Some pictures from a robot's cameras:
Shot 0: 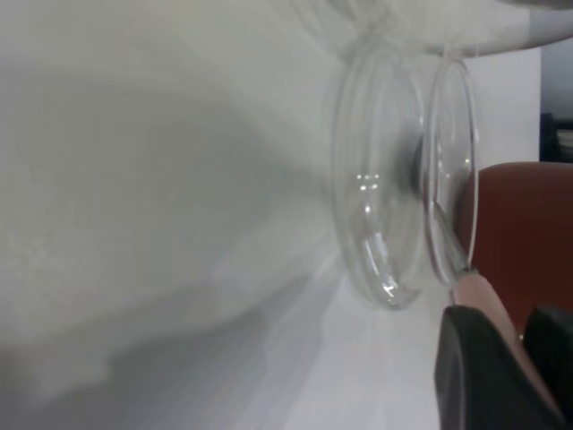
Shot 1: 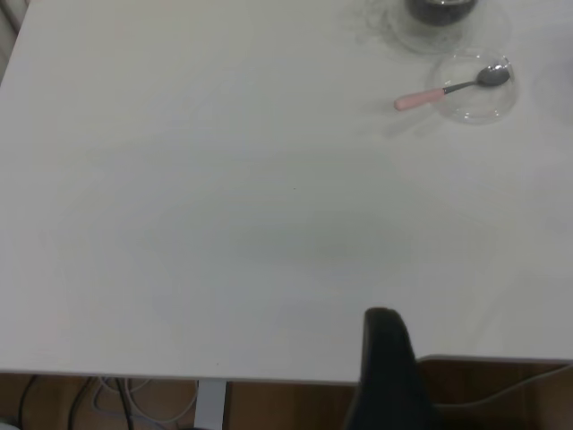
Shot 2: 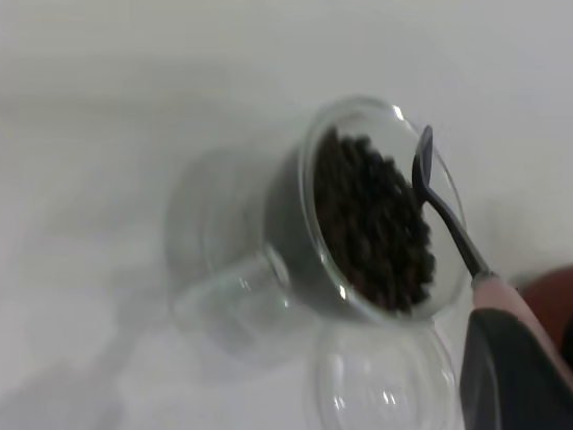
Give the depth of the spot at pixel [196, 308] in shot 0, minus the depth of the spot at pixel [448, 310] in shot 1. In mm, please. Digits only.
-372
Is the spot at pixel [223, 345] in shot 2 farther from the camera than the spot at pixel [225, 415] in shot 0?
Yes.
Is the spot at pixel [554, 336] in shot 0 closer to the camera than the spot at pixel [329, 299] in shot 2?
Yes.
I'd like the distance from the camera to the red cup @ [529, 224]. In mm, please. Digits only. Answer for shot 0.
263
